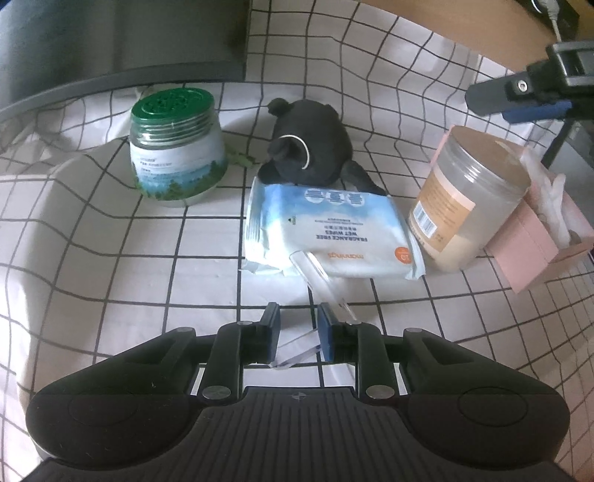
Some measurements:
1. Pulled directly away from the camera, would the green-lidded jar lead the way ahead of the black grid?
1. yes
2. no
2. no
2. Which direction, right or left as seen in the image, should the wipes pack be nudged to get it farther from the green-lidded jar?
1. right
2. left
1. right
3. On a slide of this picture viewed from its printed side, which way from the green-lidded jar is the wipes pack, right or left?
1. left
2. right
2. right
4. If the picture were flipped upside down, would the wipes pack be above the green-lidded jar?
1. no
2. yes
2. yes
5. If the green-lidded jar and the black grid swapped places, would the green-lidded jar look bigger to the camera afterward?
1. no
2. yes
1. no
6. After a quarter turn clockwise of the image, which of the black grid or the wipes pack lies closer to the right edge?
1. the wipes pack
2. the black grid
2. the black grid
